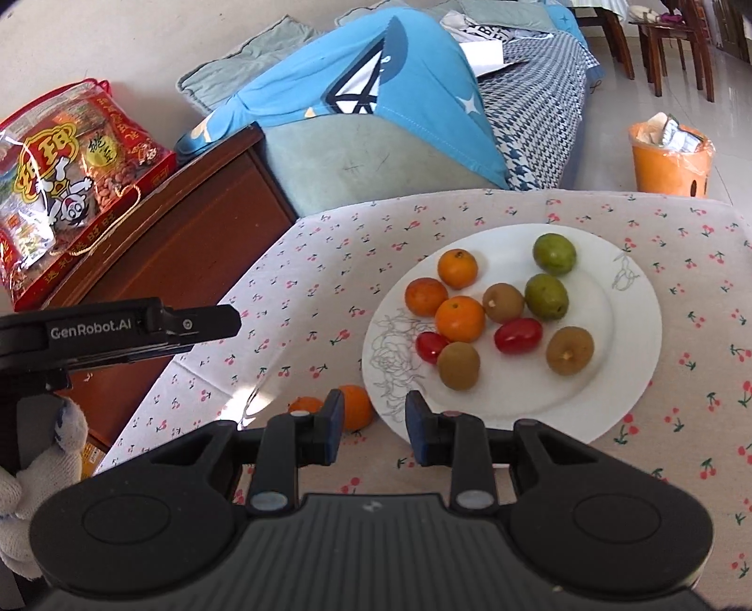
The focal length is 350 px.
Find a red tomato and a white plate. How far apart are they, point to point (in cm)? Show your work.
Red tomato: pixel (518, 336), depth ≈ 19.4 cm
White plate: pixel (612, 295), depth ≈ 18.9 cm
Offset in the image plane ≈ 7.5 cm
Depth offset = 19.4 − 18.9 = 0.5 cm
Distance = √(offset in the image plane² + depth offset²) = √(7.5² + 0.5²) = 7.5 cm
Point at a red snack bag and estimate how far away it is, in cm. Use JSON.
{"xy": [100, 170], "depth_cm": 41.7}
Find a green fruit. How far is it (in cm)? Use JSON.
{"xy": [546, 298], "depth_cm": 19.4}
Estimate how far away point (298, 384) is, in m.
0.273
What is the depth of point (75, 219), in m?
0.410
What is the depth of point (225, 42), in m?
0.679
